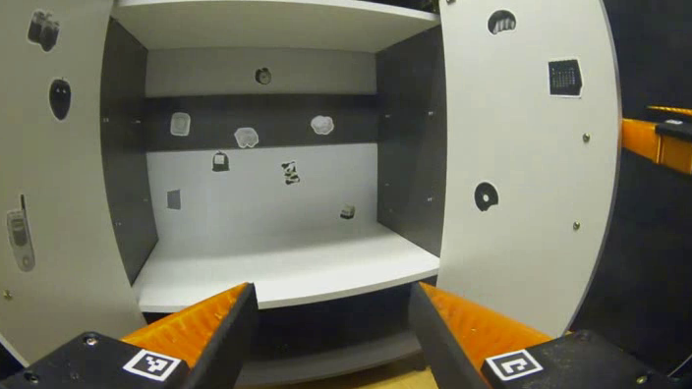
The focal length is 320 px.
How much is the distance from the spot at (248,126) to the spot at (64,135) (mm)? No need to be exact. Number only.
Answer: 406
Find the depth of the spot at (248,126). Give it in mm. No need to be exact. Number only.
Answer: 574
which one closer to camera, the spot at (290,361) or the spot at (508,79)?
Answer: spot at (508,79)
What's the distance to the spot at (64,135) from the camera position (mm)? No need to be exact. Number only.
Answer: 184
